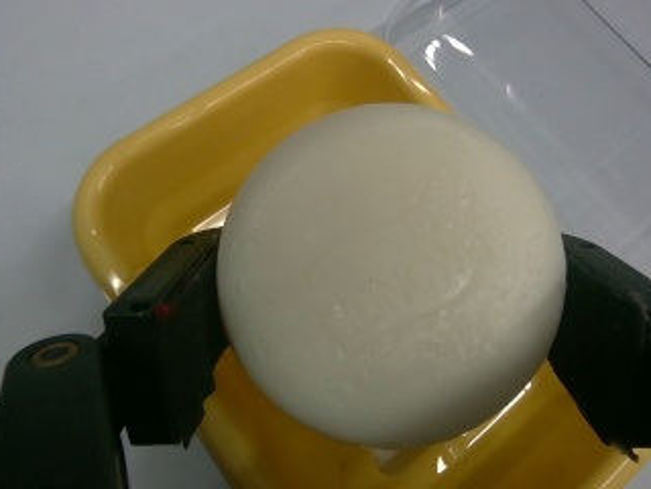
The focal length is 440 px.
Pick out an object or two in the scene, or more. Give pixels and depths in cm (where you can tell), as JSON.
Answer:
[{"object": "yellow dish", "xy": [161, 184], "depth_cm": 11.4}, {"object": "clear lid", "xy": [611, 131]}, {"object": "white soap bar", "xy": [393, 276], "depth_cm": 7.1}]

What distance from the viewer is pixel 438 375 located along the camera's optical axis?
0.067m

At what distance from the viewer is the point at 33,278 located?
0.420ft

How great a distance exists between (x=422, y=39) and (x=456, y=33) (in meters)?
0.014

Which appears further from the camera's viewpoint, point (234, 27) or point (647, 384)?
point (234, 27)

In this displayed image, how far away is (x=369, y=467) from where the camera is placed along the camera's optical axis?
119mm

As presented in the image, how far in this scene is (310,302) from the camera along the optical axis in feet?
0.238

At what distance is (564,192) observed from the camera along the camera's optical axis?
14.5cm

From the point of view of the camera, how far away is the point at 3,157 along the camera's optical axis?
137 mm

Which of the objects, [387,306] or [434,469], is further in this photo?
[434,469]

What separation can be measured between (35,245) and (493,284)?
0.417 ft

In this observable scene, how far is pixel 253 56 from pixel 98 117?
5.4 cm

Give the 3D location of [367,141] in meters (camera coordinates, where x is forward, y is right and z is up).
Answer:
(0.079, 0.008, 0.019)

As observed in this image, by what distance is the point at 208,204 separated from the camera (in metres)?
0.132

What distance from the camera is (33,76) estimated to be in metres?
0.145

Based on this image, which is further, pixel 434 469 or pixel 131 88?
pixel 131 88

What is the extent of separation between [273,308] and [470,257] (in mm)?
34

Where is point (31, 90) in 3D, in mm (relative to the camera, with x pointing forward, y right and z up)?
(144, -95, 50)
